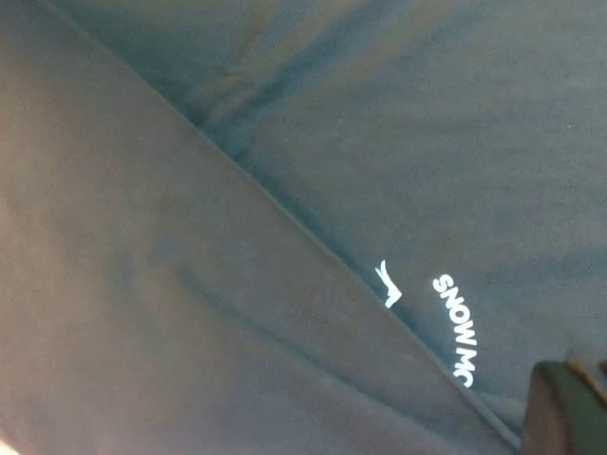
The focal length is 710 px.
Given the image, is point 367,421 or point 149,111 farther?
point 149,111

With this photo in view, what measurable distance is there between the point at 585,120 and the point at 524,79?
39 mm

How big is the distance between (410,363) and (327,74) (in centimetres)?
17.2

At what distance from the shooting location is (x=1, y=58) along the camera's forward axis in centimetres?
42.5

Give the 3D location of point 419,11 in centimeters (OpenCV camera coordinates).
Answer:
(6.8, -12.6, 41.1)

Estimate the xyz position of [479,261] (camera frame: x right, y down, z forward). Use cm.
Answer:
(8.6, 1.7, 34.2)

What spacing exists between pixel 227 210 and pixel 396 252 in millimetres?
93

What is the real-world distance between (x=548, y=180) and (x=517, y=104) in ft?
0.157

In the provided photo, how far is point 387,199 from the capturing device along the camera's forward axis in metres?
0.364

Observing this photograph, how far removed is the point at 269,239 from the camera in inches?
14.32

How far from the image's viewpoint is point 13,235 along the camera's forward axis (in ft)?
1.245

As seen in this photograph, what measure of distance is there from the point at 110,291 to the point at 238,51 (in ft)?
0.522

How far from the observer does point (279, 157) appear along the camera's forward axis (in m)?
0.383

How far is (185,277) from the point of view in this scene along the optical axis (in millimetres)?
360

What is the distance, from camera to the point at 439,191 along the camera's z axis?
36.1cm

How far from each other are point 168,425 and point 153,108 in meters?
0.177

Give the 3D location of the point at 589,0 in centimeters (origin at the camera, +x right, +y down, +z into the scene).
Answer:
(16.1, -12.8, 39.7)

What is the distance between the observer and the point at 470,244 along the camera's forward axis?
34.6 centimetres

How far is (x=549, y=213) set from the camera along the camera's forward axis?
1.138 feet

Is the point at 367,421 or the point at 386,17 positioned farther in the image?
the point at 386,17

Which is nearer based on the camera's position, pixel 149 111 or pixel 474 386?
pixel 474 386
